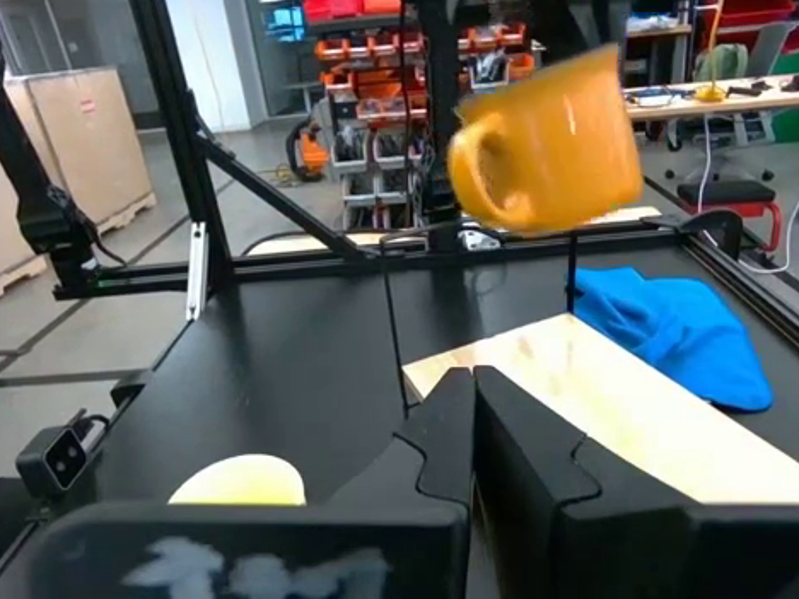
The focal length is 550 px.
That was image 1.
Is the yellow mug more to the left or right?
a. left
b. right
b.
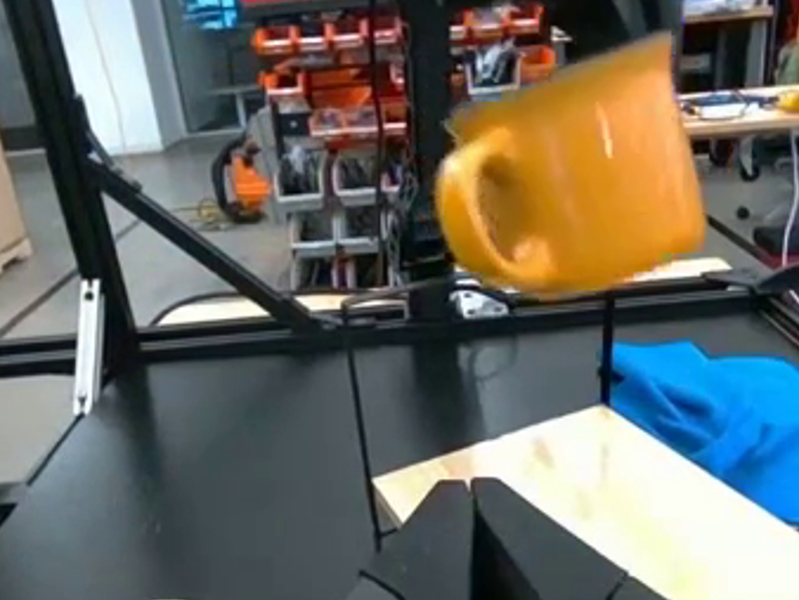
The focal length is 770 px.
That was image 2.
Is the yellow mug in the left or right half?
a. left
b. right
b.
